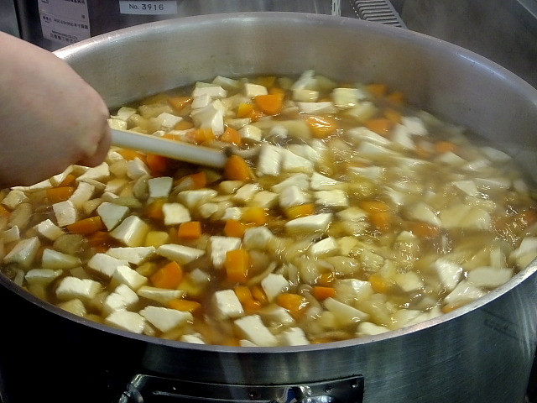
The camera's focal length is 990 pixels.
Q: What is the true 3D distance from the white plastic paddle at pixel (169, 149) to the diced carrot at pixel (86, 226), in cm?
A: About 8.7 cm.
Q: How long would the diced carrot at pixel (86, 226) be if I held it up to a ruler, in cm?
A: About 2.7 cm.
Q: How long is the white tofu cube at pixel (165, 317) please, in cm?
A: About 3.5 cm.
